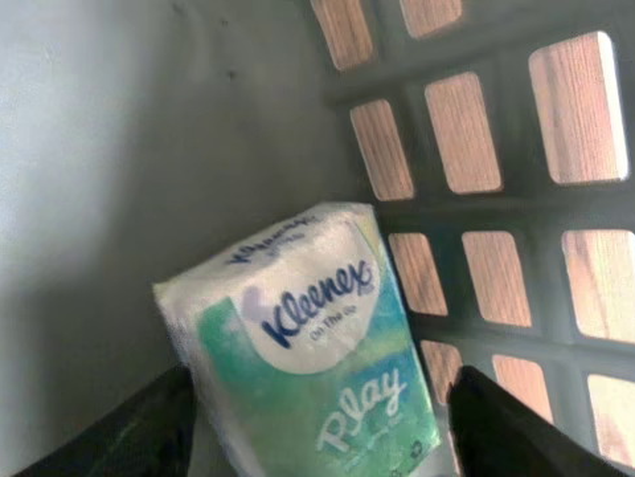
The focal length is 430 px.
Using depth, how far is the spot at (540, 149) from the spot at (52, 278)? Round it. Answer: 10 cm
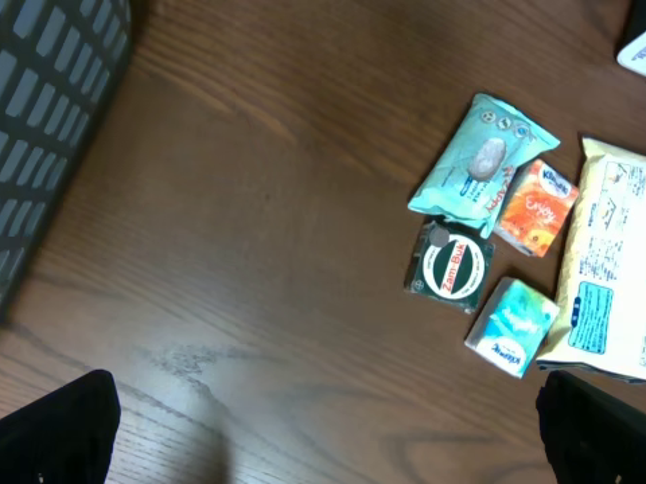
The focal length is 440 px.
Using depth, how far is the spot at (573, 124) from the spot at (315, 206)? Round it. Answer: 27 cm
